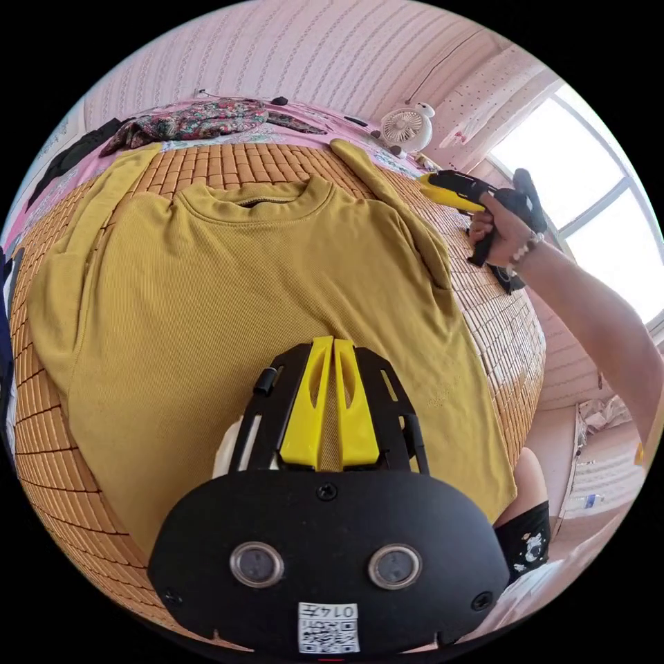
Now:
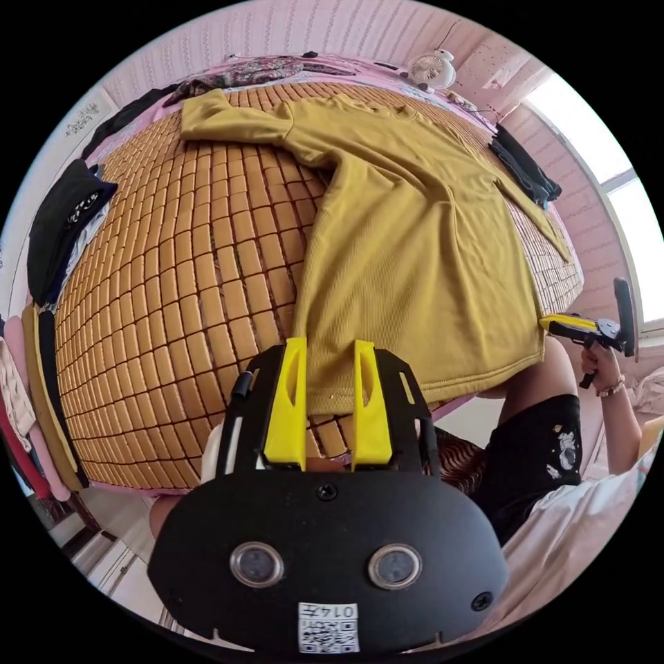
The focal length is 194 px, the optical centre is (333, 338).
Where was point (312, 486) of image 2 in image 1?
on the gripper
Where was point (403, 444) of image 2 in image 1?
on the gripper
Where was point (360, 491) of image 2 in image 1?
on the gripper
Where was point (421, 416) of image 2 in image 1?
on the gripper
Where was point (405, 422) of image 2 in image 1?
on the gripper
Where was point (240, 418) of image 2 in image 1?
on the gripper
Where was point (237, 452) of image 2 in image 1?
on the gripper
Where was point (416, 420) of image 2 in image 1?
on the gripper
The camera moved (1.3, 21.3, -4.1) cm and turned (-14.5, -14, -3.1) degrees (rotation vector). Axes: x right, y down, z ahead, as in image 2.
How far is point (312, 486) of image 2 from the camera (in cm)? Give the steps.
Match in image 1: it moves with the camera, so can't triangulate
Depth ≈ 4.6 cm
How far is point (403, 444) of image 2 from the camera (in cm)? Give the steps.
Match in image 1: it moves with the camera, so can't triangulate
Depth ≈ 6.3 cm
